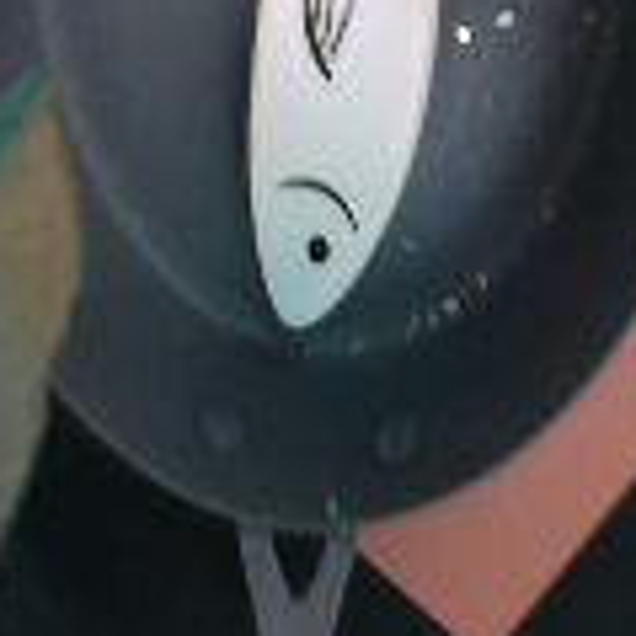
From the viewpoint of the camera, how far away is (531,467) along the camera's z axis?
224 millimetres

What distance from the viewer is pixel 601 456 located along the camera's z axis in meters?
0.225

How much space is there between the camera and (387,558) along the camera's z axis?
229mm

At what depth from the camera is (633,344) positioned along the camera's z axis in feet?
0.699

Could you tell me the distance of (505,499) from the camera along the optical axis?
227 mm
